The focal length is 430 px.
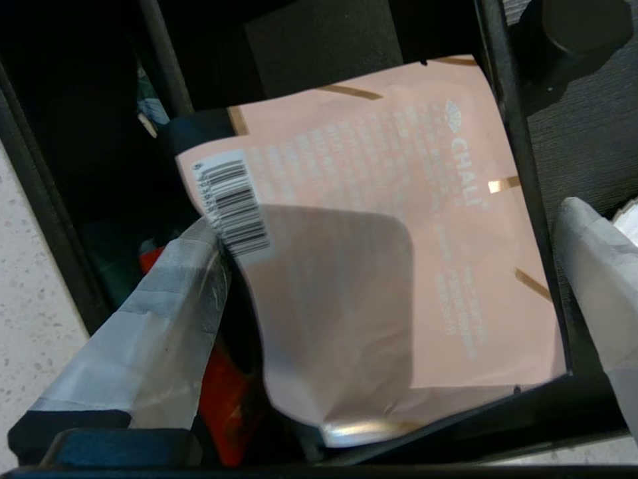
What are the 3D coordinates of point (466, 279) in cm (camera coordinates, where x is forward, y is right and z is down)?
(11.7, 4.1, 1.1)

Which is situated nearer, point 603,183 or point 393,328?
point 393,328

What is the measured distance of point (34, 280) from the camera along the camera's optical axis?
0.724ft

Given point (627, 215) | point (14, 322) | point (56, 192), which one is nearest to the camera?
point (56, 192)

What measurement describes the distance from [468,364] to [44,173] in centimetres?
12.0

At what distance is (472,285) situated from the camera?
0.117m

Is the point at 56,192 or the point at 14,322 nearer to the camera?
the point at 56,192

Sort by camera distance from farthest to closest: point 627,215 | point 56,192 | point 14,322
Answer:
point 14,322, point 627,215, point 56,192

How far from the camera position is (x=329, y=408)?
113 mm

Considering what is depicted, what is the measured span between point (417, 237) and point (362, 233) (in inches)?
0.60

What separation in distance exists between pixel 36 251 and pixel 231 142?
0.155 m

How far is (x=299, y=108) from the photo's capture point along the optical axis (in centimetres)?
11.8

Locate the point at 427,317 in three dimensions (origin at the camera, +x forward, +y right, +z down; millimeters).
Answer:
(116, 30, 21)

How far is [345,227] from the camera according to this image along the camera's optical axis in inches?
4.52

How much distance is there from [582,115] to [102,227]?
0.178 meters

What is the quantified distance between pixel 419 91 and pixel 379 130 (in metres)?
0.017

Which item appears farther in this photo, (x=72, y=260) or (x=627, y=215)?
(x=627, y=215)

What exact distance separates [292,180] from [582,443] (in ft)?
0.623

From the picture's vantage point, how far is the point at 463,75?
0.121m

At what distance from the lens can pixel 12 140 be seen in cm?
10.7

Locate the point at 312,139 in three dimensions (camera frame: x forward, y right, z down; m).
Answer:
(0.116, -0.001, -0.027)

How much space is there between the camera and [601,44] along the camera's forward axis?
0.392ft

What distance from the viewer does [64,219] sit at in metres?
0.114
